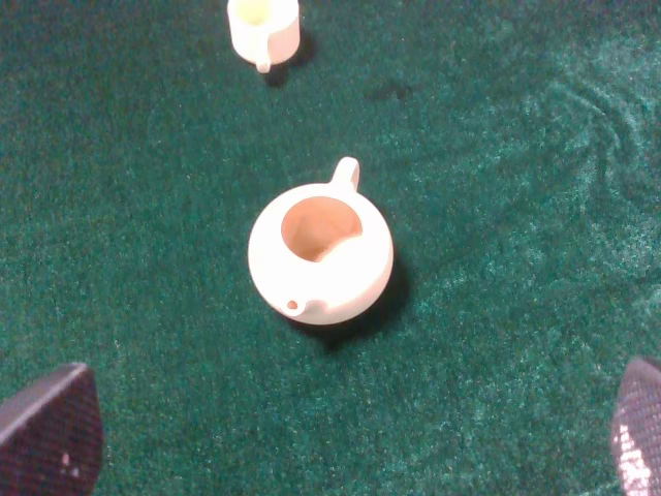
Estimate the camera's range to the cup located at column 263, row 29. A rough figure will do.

46 cm.

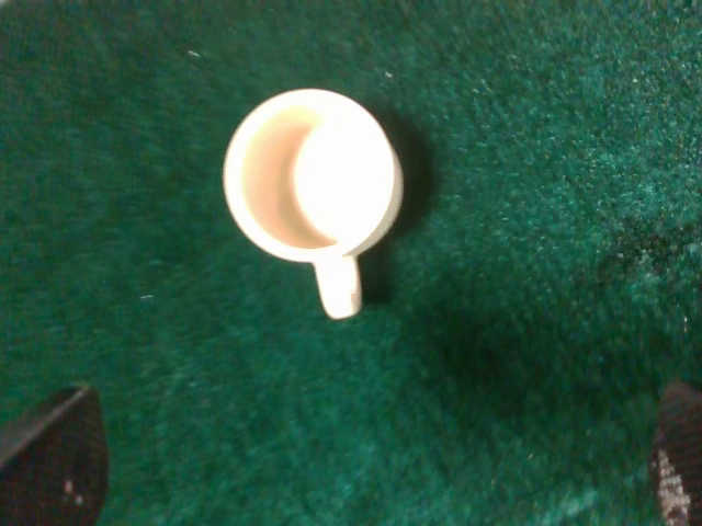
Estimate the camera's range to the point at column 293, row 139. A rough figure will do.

19 cm.

